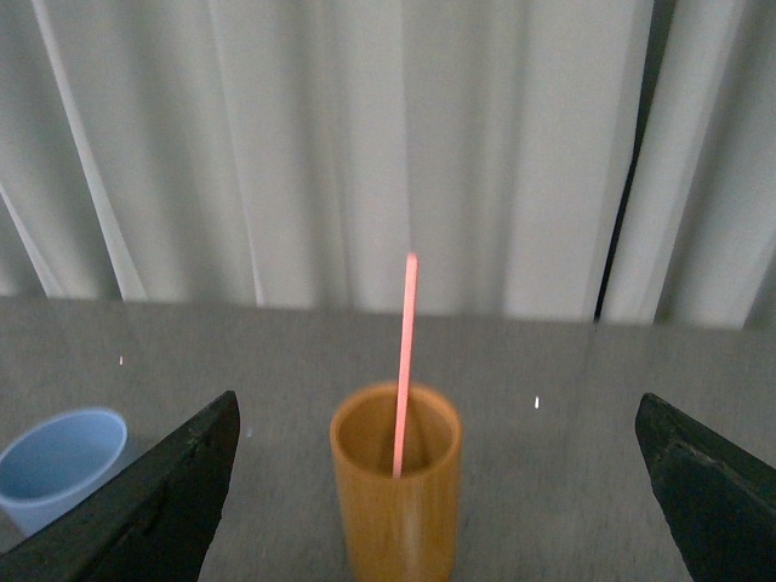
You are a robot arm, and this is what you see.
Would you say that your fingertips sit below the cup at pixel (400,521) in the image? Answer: No.
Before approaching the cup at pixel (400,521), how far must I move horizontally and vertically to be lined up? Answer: I'd say 0.1 in left and 7.1 in down.
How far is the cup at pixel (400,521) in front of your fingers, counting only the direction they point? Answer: It's 3.8 in.
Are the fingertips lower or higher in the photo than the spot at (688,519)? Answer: The fingertips are higher in the photo.
